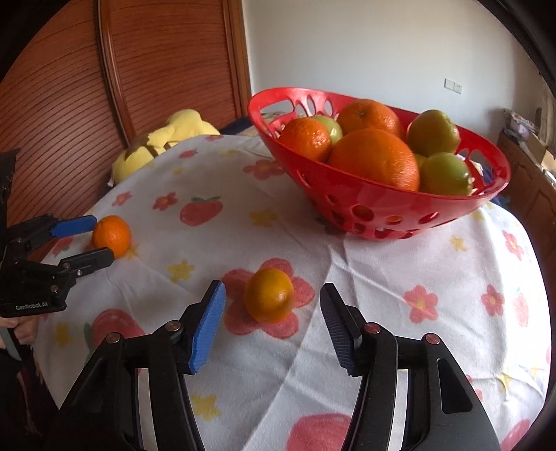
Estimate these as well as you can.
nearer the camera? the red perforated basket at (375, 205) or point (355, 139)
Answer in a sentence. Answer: Measured from the camera, the closer of the red perforated basket at (375, 205) and point (355, 139) is the red perforated basket at (375, 205).
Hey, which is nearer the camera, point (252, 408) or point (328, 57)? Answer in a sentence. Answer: Of the two, point (252, 408) and point (328, 57), the one nearest the camera is point (252, 408).
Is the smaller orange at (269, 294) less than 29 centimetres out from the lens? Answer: Yep.
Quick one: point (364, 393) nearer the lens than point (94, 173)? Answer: Yep.
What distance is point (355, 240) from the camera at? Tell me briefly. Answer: Point (355, 240) sits 17.7 centimetres from the camera.
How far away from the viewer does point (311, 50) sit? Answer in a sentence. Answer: By my estimate, point (311, 50) is 137.8 centimetres from the camera.
